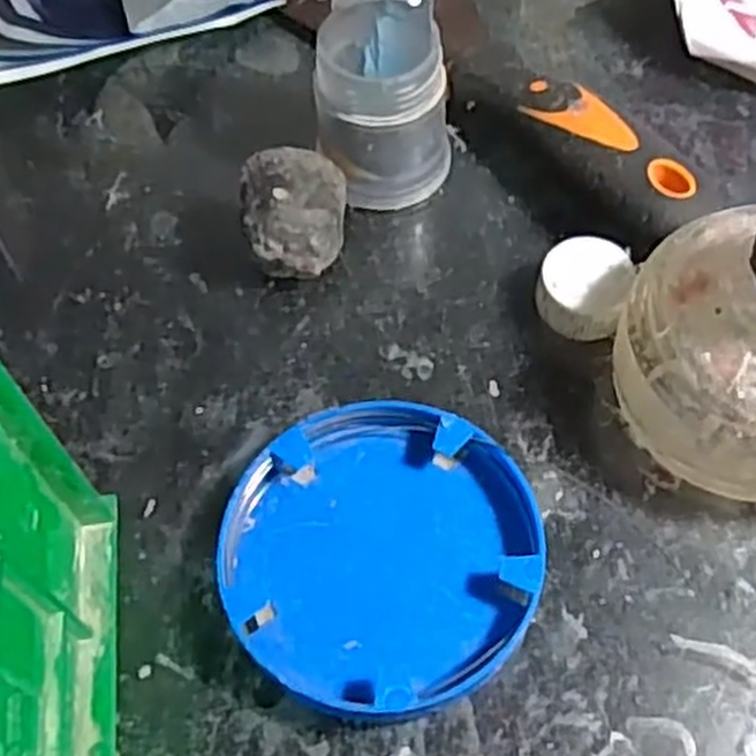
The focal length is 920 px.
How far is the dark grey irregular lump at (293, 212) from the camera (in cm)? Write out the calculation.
Opposite edges: (293, 146), (293, 278)
True size ~ 4.0 cm
Apparent size = 278 - 146 = 132 px
Distance from the camera = focal length * true size / apparent size = 920 * 4.0 / 132 = 27.9 cm
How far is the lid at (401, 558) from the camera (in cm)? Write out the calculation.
Opposite edges: (216, 558), (546, 558)
True size ~ 8.5 cm
Apparent size = 546 - 216 = 330 px
Distance from the camera = focal length * true size / apparent size = 920 * 8.5 / 330 = 23.7 cm
